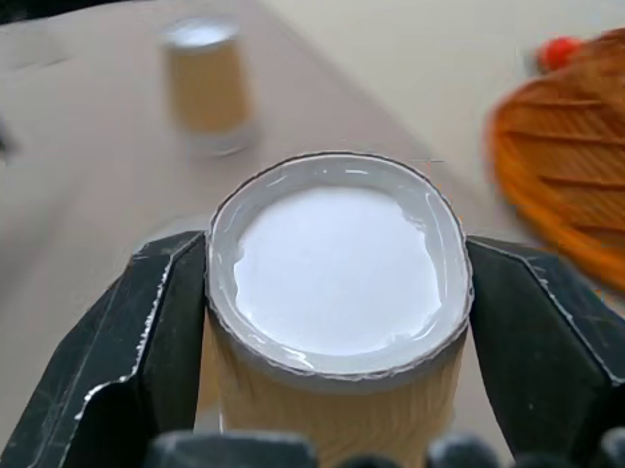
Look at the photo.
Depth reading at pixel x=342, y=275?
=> 98 mm.
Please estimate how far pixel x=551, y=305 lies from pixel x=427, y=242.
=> 34 mm.
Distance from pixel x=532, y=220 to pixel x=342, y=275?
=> 264 mm.
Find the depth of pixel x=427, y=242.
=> 101 mm.
